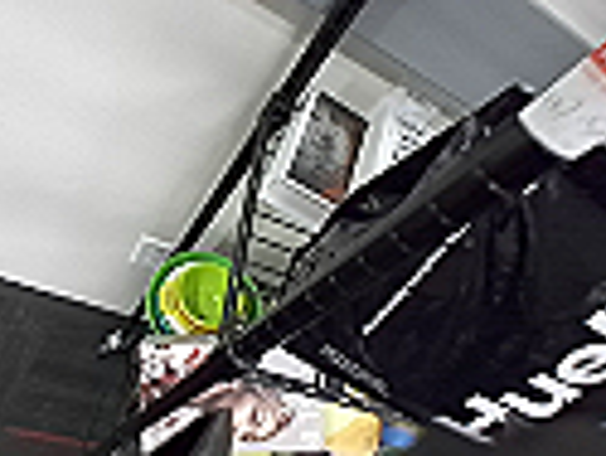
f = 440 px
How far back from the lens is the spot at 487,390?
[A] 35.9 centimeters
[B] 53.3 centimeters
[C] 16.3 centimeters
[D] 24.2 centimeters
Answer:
[A] 35.9 centimeters
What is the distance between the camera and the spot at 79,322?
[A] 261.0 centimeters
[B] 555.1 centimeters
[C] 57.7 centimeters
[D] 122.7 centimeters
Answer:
[D] 122.7 centimeters
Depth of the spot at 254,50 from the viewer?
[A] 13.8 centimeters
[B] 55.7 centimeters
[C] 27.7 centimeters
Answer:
[B] 55.7 centimeters
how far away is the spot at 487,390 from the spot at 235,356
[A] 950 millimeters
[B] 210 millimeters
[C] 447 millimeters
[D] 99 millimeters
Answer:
[B] 210 millimeters
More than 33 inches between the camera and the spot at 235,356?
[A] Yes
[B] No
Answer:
[B] No
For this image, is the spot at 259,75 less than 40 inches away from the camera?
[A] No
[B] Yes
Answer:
[B] Yes
